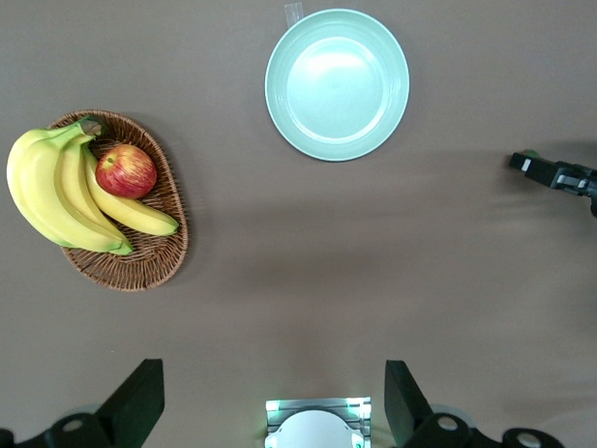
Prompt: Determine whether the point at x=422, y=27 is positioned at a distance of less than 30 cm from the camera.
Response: No

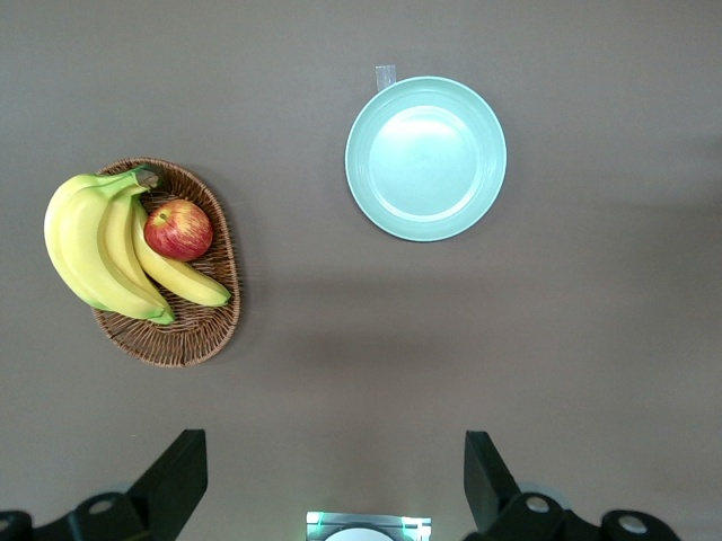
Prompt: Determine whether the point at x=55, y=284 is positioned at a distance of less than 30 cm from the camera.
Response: No

